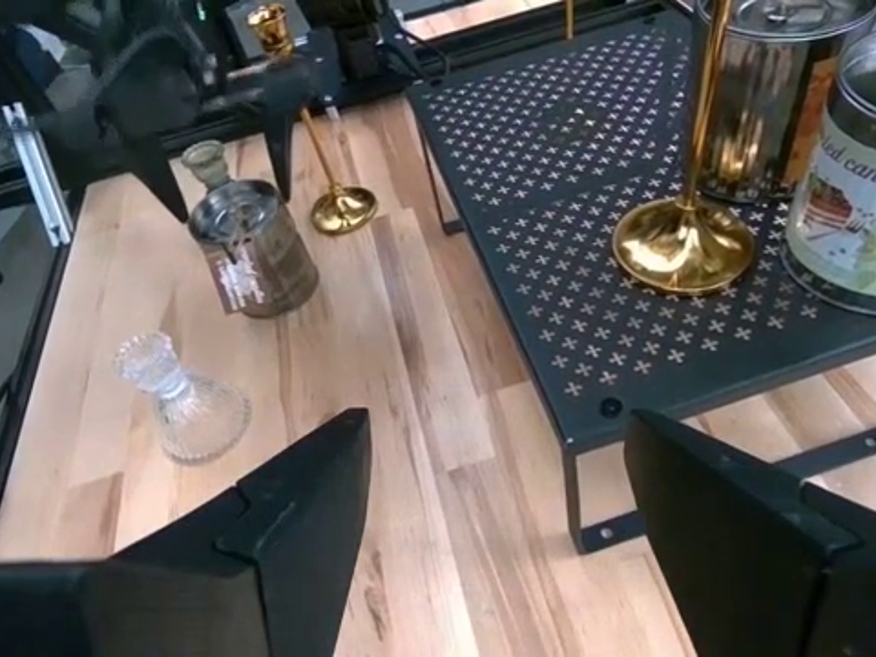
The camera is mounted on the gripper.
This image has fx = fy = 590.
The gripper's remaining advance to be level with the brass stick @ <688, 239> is 0.183 meters.
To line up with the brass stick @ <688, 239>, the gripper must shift right.
